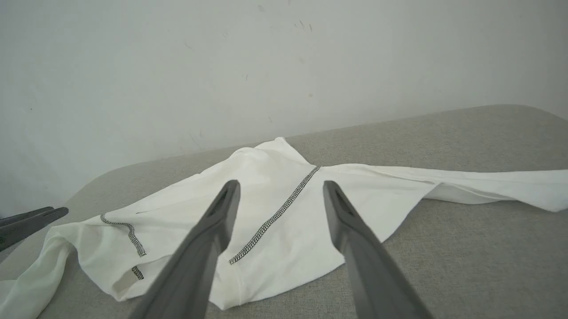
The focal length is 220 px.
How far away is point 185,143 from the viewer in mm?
706

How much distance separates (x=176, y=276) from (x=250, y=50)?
0.547 metres

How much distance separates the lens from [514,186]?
226 mm

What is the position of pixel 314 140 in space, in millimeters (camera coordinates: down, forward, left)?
(-36, 439, -62)

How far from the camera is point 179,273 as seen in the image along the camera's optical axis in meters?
0.061

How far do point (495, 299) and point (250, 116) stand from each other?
58.0 cm

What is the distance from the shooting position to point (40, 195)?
38.50 inches

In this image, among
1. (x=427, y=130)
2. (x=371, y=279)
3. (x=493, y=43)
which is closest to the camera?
(x=371, y=279)

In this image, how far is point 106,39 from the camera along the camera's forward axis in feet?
1.758

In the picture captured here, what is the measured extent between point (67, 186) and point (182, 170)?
2.827 ft

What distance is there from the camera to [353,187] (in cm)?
28.7

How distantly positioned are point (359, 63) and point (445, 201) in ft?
1.255

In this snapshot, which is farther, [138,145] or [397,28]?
[138,145]

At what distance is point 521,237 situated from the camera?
0.643ft

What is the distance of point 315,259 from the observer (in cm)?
22.3

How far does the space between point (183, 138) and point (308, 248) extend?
59.9 centimetres

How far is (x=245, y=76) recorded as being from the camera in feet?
1.831

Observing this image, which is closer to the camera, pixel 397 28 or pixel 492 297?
pixel 492 297

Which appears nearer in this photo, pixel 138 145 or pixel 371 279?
pixel 371 279

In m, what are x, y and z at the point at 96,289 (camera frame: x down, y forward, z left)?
(0.163, 0.261, 0.233)

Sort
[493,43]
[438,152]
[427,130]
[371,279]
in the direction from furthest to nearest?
[493,43]
[427,130]
[438,152]
[371,279]

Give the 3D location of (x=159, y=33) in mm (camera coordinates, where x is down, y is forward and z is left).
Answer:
(-302, 516, 298)

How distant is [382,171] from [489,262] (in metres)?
0.141
